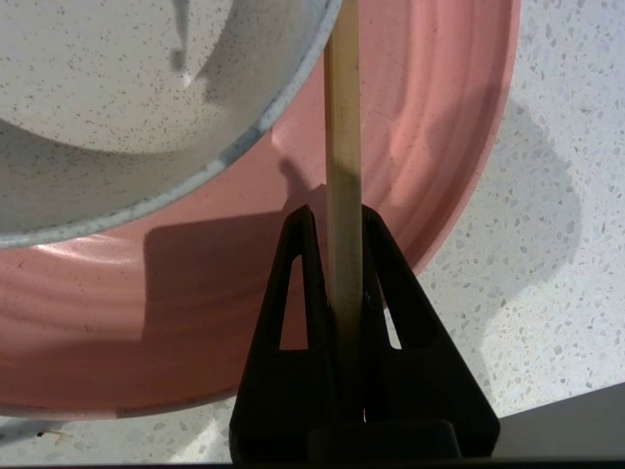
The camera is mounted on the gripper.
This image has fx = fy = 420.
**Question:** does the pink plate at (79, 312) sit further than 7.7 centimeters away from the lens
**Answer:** yes

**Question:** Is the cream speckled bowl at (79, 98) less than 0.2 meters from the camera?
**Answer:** yes

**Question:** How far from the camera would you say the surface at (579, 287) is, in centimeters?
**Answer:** 18.8 centimeters

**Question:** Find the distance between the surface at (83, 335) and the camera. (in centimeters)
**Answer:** 11.3 centimeters

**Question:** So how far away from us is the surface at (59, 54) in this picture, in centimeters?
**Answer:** 10.6 centimeters

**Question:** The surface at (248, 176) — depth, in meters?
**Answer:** 0.131 meters

